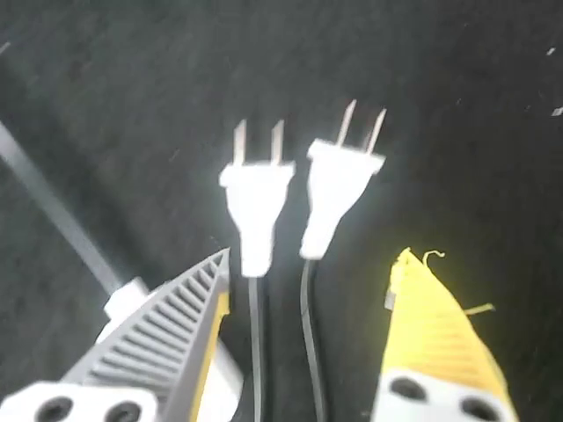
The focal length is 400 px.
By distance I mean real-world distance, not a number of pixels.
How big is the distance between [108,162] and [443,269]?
12.6 centimetres

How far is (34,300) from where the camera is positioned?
15.3 cm

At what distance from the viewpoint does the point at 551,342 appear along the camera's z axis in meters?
0.139

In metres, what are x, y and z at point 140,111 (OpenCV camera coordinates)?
(-0.048, -0.035, 0.146)

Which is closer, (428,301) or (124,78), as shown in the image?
(428,301)

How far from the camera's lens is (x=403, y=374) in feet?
0.250

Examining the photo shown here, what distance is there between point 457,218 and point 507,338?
0.046 meters

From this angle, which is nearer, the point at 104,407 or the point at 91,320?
the point at 104,407

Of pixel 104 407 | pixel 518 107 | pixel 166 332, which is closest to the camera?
pixel 104 407

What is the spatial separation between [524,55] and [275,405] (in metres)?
0.149

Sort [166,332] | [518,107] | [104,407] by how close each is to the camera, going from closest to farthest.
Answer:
[104,407], [166,332], [518,107]

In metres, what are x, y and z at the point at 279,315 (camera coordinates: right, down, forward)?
(0.003, 0.040, 0.146)

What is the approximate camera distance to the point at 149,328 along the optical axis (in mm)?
92

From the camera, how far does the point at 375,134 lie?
0.457ft

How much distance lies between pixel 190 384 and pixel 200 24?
0.118 meters

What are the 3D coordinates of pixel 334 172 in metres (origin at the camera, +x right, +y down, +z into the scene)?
(0.021, -0.011, 0.132)

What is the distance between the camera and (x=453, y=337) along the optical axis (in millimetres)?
90

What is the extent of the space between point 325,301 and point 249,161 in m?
0.057

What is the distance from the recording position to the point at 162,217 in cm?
14.8

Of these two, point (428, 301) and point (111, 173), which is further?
point (111, 173)

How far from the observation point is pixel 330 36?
139mm

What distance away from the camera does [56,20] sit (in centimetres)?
14.7

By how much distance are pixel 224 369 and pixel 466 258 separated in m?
0.091
